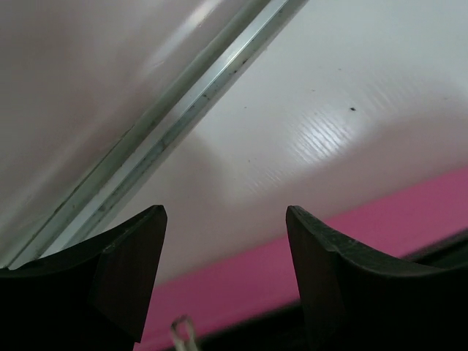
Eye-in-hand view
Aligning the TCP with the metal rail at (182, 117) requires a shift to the left.
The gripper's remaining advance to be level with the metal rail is 0.10 m.
